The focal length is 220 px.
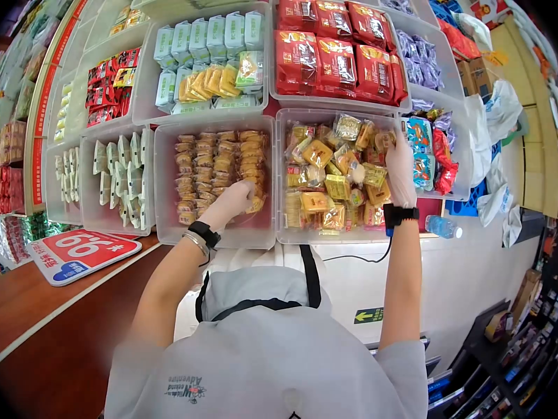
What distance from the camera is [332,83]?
333 mm

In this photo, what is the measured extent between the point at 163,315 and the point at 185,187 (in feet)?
1.237

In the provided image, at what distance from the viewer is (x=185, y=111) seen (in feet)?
1.414

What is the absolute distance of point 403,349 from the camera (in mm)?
215

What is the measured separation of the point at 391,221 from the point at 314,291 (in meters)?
0.204

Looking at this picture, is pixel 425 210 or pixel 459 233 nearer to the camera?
pixel 459 233

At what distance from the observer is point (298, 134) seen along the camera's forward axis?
482 mm

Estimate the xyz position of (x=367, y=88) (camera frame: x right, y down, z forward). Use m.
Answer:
(0.166, -0.222, 0.328)

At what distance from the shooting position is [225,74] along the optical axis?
383 mm

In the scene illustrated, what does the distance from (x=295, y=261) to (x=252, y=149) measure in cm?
29.6

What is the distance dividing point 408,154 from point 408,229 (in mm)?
153

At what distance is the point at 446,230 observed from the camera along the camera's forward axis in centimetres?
51.8

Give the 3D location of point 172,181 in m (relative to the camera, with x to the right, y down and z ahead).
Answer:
(-0.289, -0.077, 0.529)

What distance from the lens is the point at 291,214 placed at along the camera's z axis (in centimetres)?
51.9

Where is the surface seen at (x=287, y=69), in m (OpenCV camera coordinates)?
(0.017, -0.236, 0.308)

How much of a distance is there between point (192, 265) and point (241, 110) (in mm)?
331

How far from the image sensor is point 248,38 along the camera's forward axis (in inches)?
14.19

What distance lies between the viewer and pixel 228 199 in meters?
0.440

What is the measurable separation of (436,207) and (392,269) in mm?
436
